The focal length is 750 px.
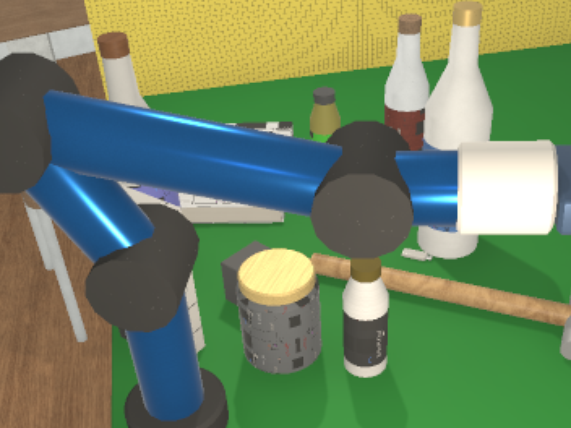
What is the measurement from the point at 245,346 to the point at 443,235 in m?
0.292

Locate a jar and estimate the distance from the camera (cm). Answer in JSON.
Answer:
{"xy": [279, 310], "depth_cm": 72.3}

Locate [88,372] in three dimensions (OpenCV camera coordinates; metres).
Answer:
(-0.515, 0.414, 1.940)

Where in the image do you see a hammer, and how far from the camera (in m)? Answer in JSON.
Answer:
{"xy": [490, 300], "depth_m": 0.824}

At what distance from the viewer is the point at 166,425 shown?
68.3 cm

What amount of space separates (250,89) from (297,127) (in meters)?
0.178

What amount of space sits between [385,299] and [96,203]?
298 millimetres

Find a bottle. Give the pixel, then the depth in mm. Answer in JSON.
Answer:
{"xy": [365, 318], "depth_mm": 720}

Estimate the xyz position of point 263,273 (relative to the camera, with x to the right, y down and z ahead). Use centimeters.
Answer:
(-2.2, 5.9, 74.5)

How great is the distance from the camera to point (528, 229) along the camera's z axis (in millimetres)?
532

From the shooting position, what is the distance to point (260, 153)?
54.2 centimetres

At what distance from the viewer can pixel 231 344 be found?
820mm

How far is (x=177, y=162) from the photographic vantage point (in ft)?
1.771

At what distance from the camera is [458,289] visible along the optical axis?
2.750 ft

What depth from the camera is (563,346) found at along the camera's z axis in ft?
2.495

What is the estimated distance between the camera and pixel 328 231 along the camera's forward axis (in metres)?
0.549
